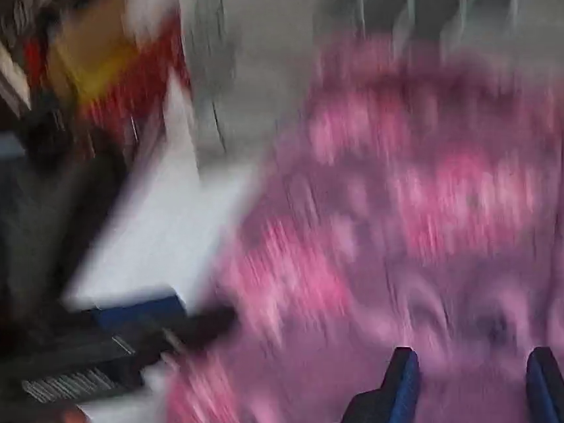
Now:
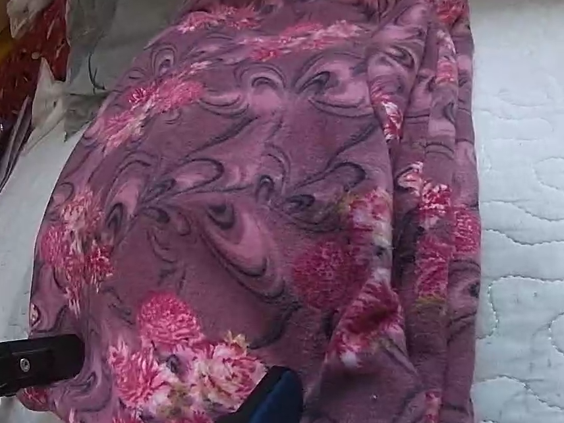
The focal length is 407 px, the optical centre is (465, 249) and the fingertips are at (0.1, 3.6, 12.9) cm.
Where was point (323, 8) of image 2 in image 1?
[488, 139]
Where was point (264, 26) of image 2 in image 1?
[417, 150]
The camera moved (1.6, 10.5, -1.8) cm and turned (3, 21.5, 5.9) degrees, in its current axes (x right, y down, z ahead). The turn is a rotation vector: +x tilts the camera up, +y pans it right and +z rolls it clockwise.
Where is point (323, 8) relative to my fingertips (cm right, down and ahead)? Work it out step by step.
In image 1: (488, 139)
Lens distortion: too large to triangulate
Depth ≈ 19.7 cm
Right of the camera ≈ -8.3 cm
Down from the camera ≈ -14.1 cm
Offset = (right, down, depth) - fingertips = (-8.3, -14.1, 19.7) - (0.1, 3.6, 12.9) = (-8.4, -17.7, 6.8) cm
Between the fingers? no
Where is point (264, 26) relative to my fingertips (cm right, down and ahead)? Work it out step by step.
In image 1: (417, 150)
Lens distortion: too large to triangulate
Depth ≈ 18.8 cm
Right of the camera ≈ -11.6 cm
Down from the camera ≈ -12.9 cm
Offset = (right, down, depth) - fingertips = (-11.6, -12.9, 18.8) - (0.1, 3.6, 12.9) = (-11.7, -16.5, 5.9) cm
Between the fingers? no
